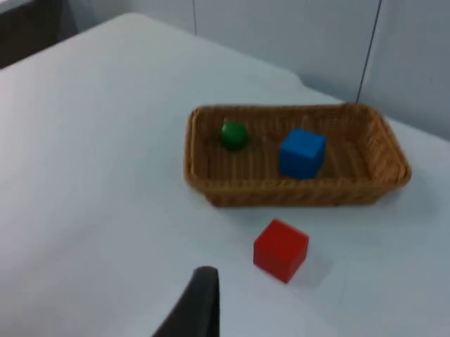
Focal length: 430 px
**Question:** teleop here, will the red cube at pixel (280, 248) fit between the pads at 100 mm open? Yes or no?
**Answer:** Yes.

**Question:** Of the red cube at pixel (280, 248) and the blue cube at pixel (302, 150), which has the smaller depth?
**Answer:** Between the red cube at pixel (280, 248) and the blue cube at pixel (302, 150), the one more in the foreground is the red cube.

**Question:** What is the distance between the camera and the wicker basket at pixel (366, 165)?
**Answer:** In camera coordinates, the wicker basket at pixel (366, 165) has a depth of 644 mm.

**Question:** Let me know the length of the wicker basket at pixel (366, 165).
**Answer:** The physical length of the wicker basket at pixel (366, 165) comes to roughly 293 mm.

